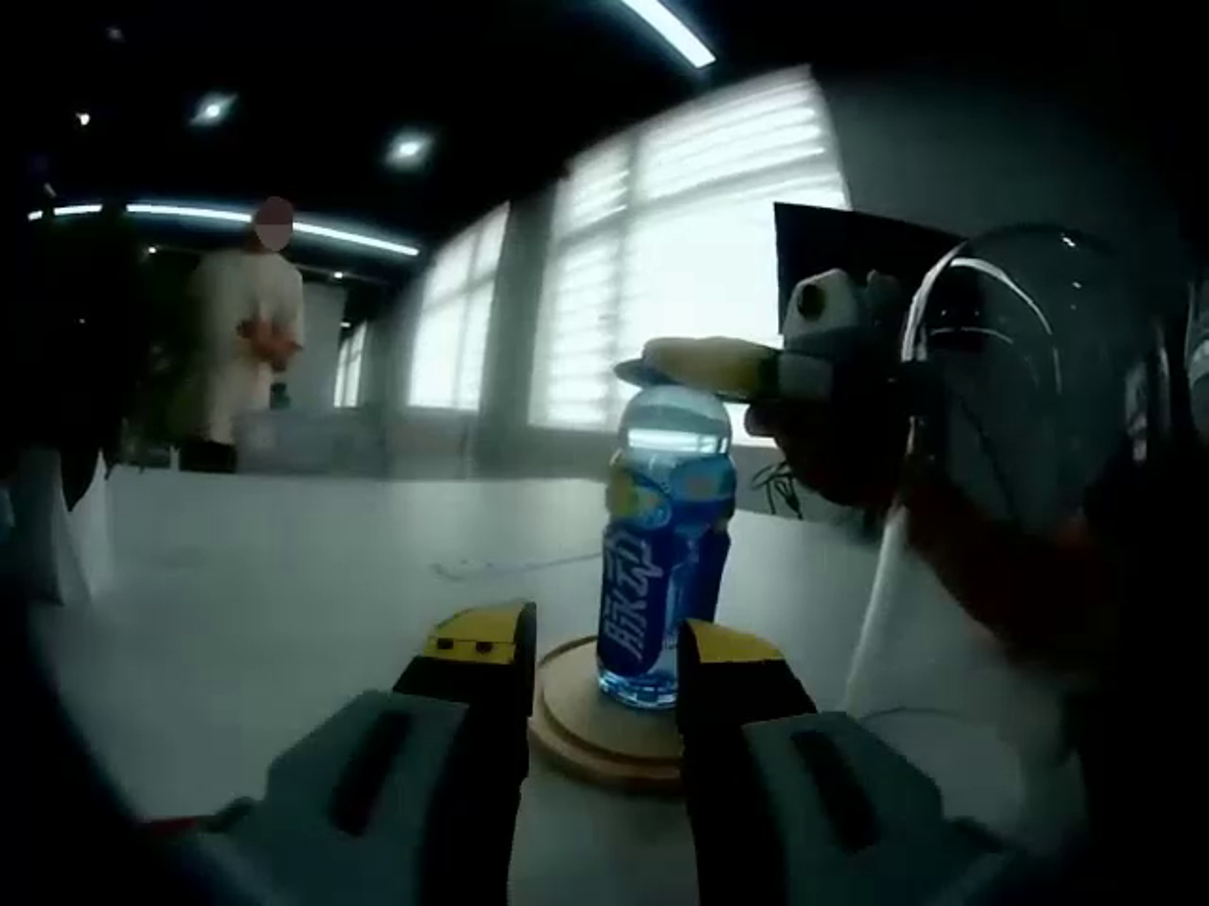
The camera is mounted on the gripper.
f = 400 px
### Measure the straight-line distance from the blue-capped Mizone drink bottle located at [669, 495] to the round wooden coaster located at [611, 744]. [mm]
139mm

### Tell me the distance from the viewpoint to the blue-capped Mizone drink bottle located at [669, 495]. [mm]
188mm

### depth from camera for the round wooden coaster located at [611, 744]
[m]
0.164m

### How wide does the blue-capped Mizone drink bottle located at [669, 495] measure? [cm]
6.6cm

